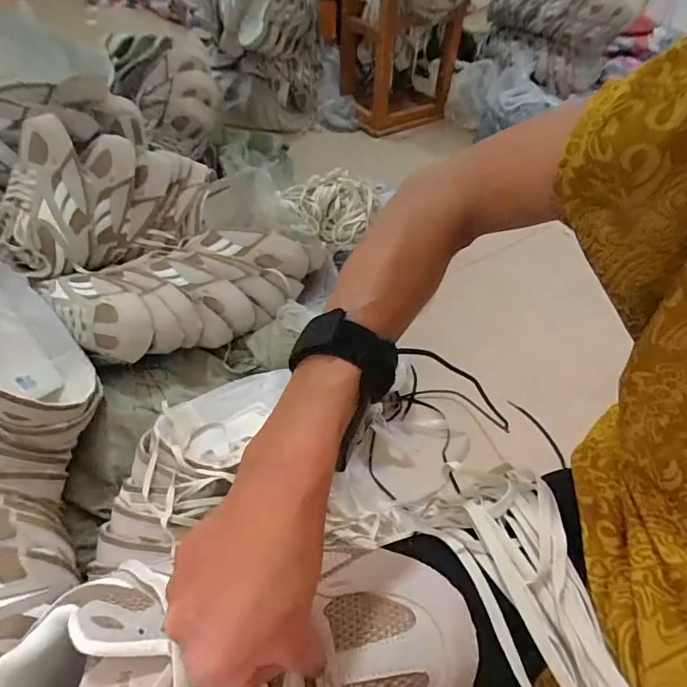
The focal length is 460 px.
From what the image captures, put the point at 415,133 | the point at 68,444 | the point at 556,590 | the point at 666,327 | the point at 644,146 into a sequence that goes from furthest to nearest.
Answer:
the point at 415,133 > the point at 68,444 > the point at 556,590 > the point at 666,327 > the point at 644,146

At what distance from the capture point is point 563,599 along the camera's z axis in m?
0.269

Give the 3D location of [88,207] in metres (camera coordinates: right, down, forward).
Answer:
(-0.423, -0.225, 0.763)

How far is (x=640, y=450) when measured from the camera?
0.893ft

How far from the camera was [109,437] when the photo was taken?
2.154 ft

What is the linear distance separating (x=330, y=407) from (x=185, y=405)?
503 millimetres

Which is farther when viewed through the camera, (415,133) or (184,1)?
(184,1)

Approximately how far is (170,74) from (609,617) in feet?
4.028

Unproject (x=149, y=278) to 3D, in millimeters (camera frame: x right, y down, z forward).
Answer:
(-295, -99, 702)

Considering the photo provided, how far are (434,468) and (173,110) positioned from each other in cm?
96.9

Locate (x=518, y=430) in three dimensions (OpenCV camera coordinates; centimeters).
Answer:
(31.1, 15.5, 81.8)

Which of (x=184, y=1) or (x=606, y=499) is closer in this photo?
(x=606, y=499)

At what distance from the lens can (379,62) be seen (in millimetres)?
1354

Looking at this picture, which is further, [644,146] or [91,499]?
[91,499]

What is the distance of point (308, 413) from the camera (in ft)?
0.708

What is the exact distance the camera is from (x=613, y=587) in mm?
277

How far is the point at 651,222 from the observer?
224 mm

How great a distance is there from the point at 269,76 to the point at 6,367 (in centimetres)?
119.0

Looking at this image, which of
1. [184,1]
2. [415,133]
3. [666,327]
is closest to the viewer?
[666,327]

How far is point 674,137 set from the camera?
204 millimetres

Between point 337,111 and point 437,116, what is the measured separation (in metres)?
0.350

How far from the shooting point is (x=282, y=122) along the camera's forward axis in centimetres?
150.6

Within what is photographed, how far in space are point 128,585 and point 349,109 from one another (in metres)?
1.508
